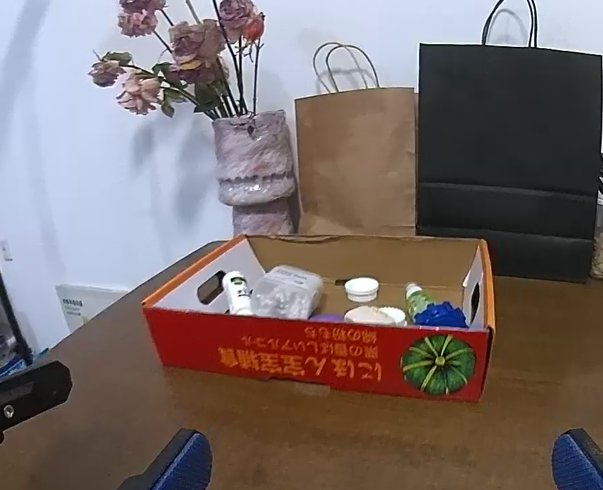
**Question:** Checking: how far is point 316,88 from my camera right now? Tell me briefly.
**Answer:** In this image, the depth of point 316,88 is roughly 67.6 cm.

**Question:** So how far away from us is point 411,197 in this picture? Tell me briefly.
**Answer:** In this image, the depth of point 411,197 is roughly 59.4 cm.

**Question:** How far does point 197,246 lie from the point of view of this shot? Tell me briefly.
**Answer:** Point 197,246 sits 89.3 cm from the camera.

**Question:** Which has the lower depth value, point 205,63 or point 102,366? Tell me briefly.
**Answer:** Between point 102,366 and point 205,63, the nearer to the camera turns out to be point 102,366.

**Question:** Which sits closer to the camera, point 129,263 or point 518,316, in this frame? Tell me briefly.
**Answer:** Weighing point 129,263 against point 518,316 for camera distance, the nearer is point 518,316.

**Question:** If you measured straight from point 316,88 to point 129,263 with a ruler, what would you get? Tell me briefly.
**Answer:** The 3D distance between point 316,88 and point 129,263 comes to 65.2 cm.

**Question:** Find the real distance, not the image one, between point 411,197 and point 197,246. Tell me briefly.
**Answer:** The estimated distance from point 197,246 to point 411,197 is 49.8 cm.

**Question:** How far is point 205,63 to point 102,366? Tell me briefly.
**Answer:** Measured point to point, point 205,63 and point 102,366 are 41.5 cm apart.

